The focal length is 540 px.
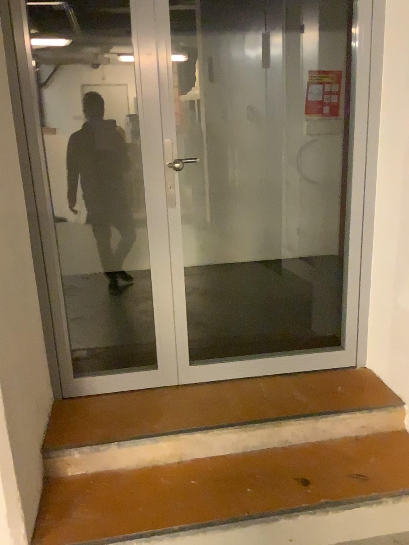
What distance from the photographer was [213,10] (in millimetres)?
4181

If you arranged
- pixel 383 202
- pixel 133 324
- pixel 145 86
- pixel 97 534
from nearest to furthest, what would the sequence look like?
pixel 97 534 < pixel 145 86 < pixel 383 202 < pixel 133 324

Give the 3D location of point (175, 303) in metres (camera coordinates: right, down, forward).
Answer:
(-0.13, 0.14, 2.42)

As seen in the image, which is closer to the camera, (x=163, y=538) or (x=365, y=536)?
(x=163, y=538)

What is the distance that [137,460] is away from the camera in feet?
7.08

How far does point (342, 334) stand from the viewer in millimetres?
2675

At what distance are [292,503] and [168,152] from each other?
1.45 meters

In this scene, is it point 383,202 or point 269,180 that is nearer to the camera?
point 383,202

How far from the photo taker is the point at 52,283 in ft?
7.66

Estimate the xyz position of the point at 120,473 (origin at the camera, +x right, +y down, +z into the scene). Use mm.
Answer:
(-334, 795, 2109)

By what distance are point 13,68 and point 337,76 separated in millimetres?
3129

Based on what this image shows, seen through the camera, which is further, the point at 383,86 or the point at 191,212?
the point at 191,212

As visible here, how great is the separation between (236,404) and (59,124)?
56.6 inches

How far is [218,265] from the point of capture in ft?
15.6

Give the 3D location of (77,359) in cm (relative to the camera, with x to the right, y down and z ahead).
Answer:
(-70, 48, 293)

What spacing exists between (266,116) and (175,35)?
37.8 inches

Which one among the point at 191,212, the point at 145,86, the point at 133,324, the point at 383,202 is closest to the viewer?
the point at 145,86

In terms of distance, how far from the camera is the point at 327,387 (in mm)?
2504

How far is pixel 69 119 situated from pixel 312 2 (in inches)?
113

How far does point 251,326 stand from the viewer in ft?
10.6

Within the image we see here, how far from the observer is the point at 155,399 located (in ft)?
8.09

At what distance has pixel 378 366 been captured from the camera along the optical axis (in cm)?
251

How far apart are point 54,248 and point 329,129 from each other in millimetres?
3076
